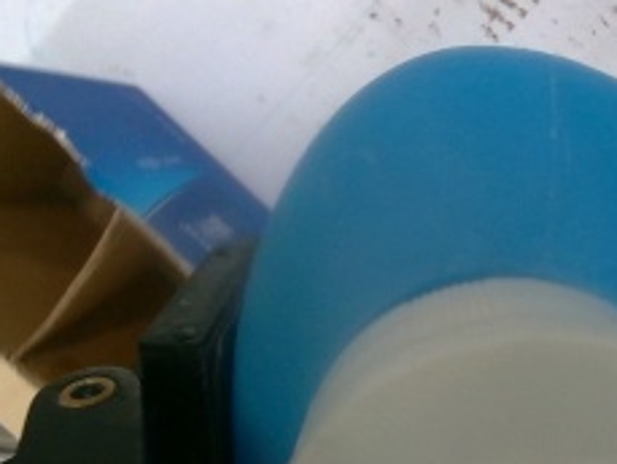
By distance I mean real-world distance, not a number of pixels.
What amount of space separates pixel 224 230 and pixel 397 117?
248 millimetres

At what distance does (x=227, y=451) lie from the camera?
95 mm

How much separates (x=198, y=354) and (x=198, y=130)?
13.92 inches

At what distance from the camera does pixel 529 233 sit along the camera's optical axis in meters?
0.08

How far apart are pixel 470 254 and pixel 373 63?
33.7 centimetres

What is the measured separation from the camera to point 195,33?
1.353 ft

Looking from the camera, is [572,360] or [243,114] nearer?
[572,360]

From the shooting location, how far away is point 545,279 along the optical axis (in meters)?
0.08

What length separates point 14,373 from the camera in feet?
1.69

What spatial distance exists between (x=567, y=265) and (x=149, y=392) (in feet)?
0.21

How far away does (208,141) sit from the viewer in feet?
1.40

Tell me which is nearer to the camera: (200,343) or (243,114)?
(200,343)

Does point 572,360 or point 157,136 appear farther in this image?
point 157,136

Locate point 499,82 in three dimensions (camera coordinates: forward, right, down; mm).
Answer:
(93, 31, -24)

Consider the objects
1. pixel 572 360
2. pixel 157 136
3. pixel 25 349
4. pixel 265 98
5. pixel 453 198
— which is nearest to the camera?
pixel 572 360

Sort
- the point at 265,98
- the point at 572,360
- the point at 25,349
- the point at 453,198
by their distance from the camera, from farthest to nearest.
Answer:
the point at 265,98 > the point at 25,349 > the point at 453,198 > the point at 572,360

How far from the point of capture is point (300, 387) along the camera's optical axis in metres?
0.09

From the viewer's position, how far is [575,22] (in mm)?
365

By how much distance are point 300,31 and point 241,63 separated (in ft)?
0.15

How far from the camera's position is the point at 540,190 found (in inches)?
3.20

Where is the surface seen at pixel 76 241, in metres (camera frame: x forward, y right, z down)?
(0.413, -0.154, 0.006)

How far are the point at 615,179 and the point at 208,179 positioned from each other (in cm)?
31.6

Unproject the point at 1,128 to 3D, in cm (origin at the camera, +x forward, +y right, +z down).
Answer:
(34.5, -16.9, -5.7)
